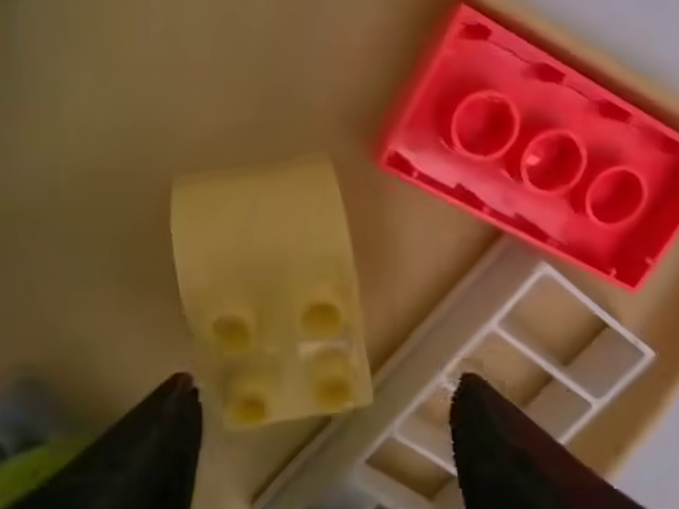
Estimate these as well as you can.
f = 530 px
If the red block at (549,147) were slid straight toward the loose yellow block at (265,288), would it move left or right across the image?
left
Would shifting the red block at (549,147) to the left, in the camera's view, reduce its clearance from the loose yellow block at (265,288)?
yes
